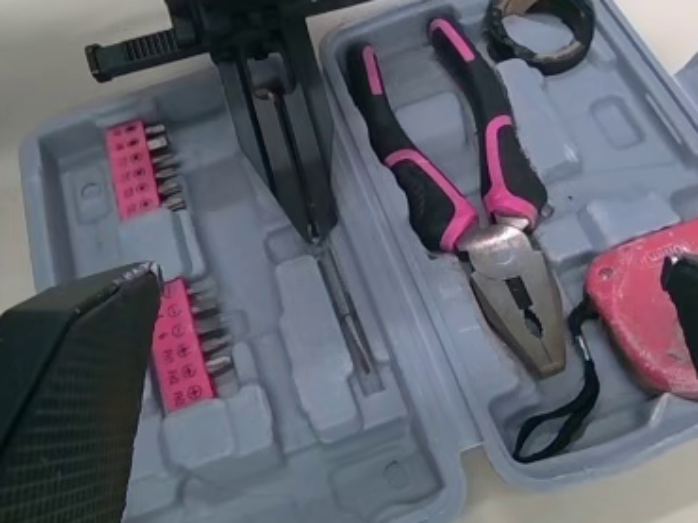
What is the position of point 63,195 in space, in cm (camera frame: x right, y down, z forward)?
(-11.4, -2.7, 29.5)

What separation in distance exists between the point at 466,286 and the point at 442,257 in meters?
0.013

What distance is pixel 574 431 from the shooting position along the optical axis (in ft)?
0.775

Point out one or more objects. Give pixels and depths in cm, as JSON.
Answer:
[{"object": "black tape roll", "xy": [536, 29], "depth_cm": 30.5}]

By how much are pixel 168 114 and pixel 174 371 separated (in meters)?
0.112

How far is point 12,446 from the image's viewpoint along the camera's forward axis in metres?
0.060

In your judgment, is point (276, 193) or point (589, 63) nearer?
point (276, 193)

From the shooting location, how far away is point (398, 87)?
0.302m

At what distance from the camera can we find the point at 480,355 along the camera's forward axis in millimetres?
244

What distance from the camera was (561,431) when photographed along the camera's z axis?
9.33 inches

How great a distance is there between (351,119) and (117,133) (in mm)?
95

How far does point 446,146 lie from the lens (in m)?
0.286

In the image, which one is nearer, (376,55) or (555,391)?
(555,391)

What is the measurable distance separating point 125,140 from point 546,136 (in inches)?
6.48

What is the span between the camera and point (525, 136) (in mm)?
279

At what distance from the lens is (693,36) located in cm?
31.0

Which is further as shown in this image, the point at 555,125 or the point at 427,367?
the point at 555,125

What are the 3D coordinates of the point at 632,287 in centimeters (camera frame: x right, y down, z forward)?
(9.3, 0.8, 24.5)
